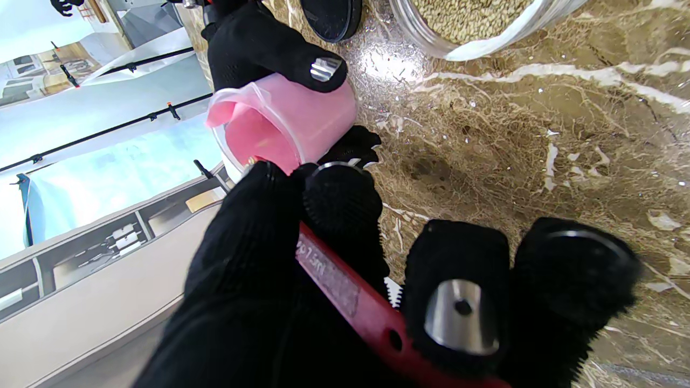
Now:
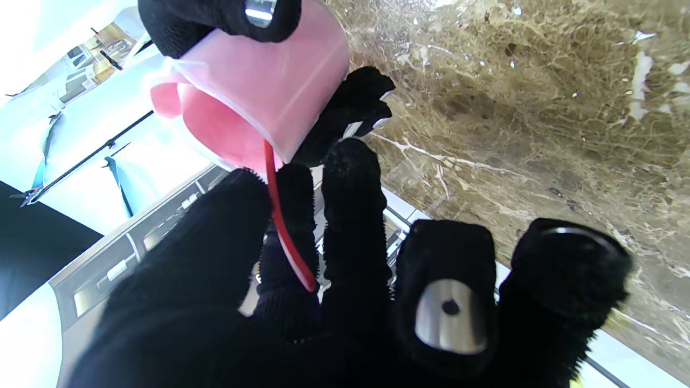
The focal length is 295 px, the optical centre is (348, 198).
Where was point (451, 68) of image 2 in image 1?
[420, 137]
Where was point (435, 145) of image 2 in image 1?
[398, 200]
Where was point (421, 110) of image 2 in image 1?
[389, 168]
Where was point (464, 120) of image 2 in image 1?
[425, 180]
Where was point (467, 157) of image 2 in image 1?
[423, 212]
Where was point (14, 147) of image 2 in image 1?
out of view
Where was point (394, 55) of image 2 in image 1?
[375, 120]
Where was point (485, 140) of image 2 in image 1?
[440, 198]
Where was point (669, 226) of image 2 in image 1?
hidden
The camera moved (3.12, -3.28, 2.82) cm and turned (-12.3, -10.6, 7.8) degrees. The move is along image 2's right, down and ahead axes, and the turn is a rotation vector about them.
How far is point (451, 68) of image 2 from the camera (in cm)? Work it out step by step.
In image 1: (420, 137)
Lens distortion: small
With the camera's turn undone = (420, 137) rotated by (12.3, 10.6, -7.8) degrees = (474, 45)
Parallax in x = 474 - 451 = 23 px
Pixels from centre = 474 - 348 = 126 px
Depth = (focal length · move right - pixels from centre · move ahead) / parallax = (295 · 3.12 - 126 · 2.82) / 23 = (920.4 - 355.32) / 23 = 565.08 / 23 = 24.6 cm
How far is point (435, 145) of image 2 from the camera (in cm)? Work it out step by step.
In image 1: (398, 200)
Lens distortion: small
With the camera's turn undone = (398, 200) rotated by (12.3, 10.6, -7.8) degrees = (454, 123)
Parallax in y = 123 - 145 = -22 px
Pixels from centre = 123 - 198 = -75 px
Depth = (focal length · move down - pixels from centre · move ahead) / parallax = (295 · (-3.28) - (-75) · 2.82) / (-22) = (-967.6 - (-211.5)) / (-22) = -756.1 / (-22) = 34.4 cm
